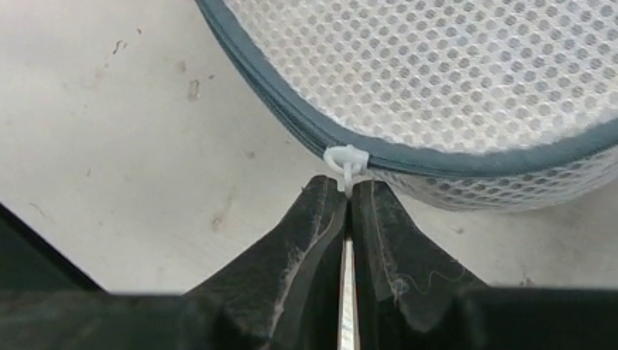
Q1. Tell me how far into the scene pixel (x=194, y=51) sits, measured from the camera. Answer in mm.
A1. 331

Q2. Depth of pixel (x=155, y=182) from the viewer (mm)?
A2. 324

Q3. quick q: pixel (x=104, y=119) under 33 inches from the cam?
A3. yep

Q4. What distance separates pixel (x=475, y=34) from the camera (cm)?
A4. 14.2

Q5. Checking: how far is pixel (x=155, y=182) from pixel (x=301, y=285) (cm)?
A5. 25.2

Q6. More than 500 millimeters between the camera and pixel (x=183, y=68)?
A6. nope

